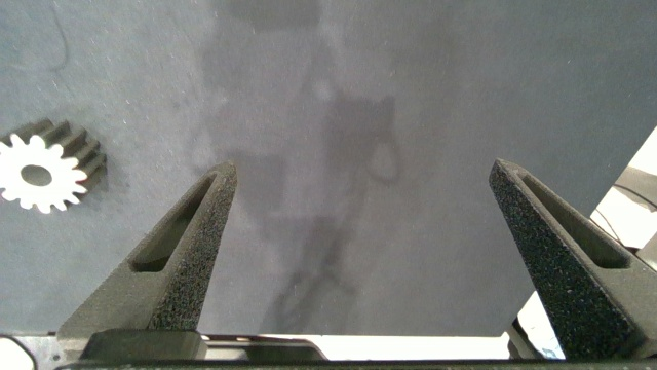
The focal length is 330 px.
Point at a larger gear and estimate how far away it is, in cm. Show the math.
Position in the image: (51, 160)
Endpoints: (52, 124), (52, 205)
Apparent span = 205 - 124 = 81 px
Real span ≈ 4.8 cm
Distance = focal length · real span / apparent span = 330 · 4.8 / 81 = 19.6 cm
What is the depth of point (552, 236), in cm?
8.8
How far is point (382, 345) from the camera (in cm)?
39.2
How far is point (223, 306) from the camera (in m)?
0.311
